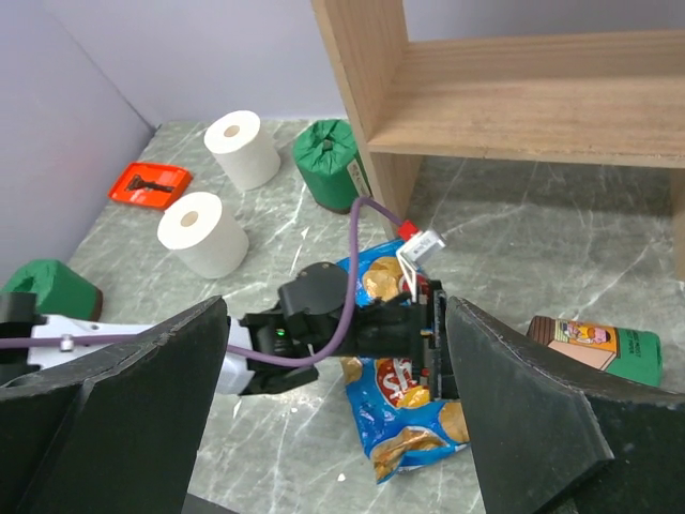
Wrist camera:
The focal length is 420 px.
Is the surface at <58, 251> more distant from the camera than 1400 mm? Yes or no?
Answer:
no
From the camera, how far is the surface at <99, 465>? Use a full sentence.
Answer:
The distance between the camera and the surface at <99, 465> comes out to 75 mm.
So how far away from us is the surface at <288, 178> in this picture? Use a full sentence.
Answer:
Along the camera's viewing axis, the surface at <288, 178> is 813 mm out.
